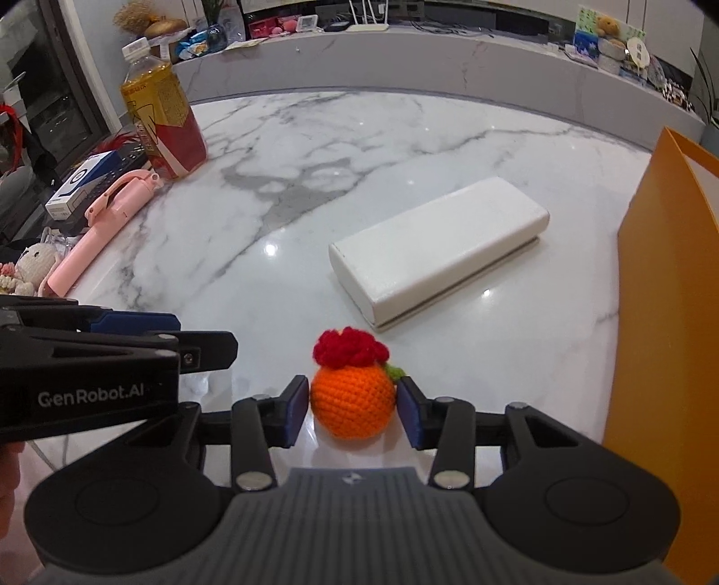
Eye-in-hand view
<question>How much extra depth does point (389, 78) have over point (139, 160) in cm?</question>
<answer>96 cm</answer>
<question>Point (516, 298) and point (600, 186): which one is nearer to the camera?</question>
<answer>point (516, 298)</answer>
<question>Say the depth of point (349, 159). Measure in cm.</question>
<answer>31 cm</answer>
